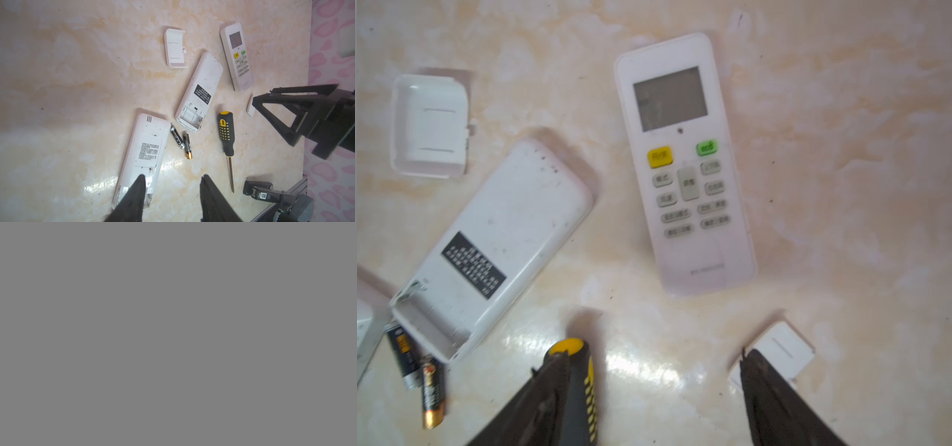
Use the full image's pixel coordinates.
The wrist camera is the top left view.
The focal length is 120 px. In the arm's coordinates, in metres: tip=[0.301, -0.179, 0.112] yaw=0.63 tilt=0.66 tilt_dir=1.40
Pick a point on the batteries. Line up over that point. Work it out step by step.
Batteries: at (187, 145)
Going straight down, the gripper lands at: (139, 149)
Gap right in the image ≈ 0.085 m
Gap up in the image ≈ -0.010 m (measured in the arm's xy plane; from this camera angle, the point appears above the landing spot)
Image right, in the arm's axes = (cos(yaw), sin(yaw)) = (cos(0.63), sin(0.63)) = (0.808, 0.589)
Image up, in the arm's axes = (-sin(yaw), cos(yaw)) = (-0.589, 0.808)
Move = gap right × image right + gap up × image up = 0.085 × (0.808, 0.589) + (-0.010) × (-0.589, 0.808) = (0.075, 0.042) m
Target = tip + move = (0.301, -0.179) + (0.075, 0.042) = (0.376, -0.137) m
Distance to move = √(0.075² + 0.042²) = 0.086 m
Lined up already (within 0.02 m)? 0.086 ≥ 0.02, so no
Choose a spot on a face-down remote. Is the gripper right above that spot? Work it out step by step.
Face-down remote: at (148, 145)
Going straight down, the gripper lands at: (139, 149)
Gap right in the image ≈ 0.012 m
Gap up in the image ≈ 0.003 m
Image right, in the arm's axes = (cos(yaw), sin(yaw)) = (cos(0.63), sin(0.63)) = (0.808, 0.589)
Image up, in the arm's axes = (-sin(yaw), cos(yaw)) = (-0.589, 0.808)
Move = gap right × image right + gap up × image up = 0.012 × (0.808, 0.589) + 0.003 × (-0.589, 0.808) = (0.008, 0.009) m
Target = tip + move = (0.301, -0.179) + (0.008, 0.009) = (0.309, -0.170) m
Distance to move = √(0.008² + 0.009²) = 0.012 m
Lined up (within 0.02 m)? 0.012 < 0.02, so yes
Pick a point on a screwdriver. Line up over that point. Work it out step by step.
Screwdriver: at (225, 132)
Going straight down, the gripper lands at: (139, 149)
Gap right in the image ≈ 0.168 m
Gap up in the image ≈ 0.006 m
Image right, in the arm's axes = (cos(yaw), sin(yaw)) = (cos(0.63), sin(0.63)) = (0.808, 0.589)
Image up, in the arm's axes = (-sin(yaw), cos(yaw)) = (-0.589, 0.808)
Move = gap right × image right + gap up × image up = 0.168 × (0.808, 0.589) + 0.006 × (-0.589, 0.808) = (0.132, 0.104) m
Target = tip + move = (0.301, -0.179) + (0.132, 0.104) = (0.433, -0.075) m
Distance to move = √(0.132² + 0.104²) = 0.168 m
Lined up already (within 0.02 m)? 0.168 ≥ 0.02, so no
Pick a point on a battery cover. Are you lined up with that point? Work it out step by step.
Battery cover: at (174, 48)
Going straight down, the gripper lands at: (139, 149)
Gap right in the image ≈ 0.061 m
Gap up in the image ≈ 0.145 m
Image right, in the arm's axes = (cos(yaw), sin(yaw)) = (cos(0.63), sin(0.63)) = (0.808, 0.589)
Image up, in the arm's axes = (-sin(yaw), cos(yaw)) = (-0.589, 0.808)
Move = gap right × image right + gap up × image up = 0.061 × (0.808, 0.589) + 0.145 × (-0.589, 0.808) = (-0.036, 0.153) m
Target = tip + move = (0.301, -0.179) + (-0.036, 0.153) = (0.265, -0.026) m
Distance to move = √((-0.036)² + 0.153²) = 0.157 m
Lined up (within 0.02 m)? 0.157 ≥ 0.02, so no
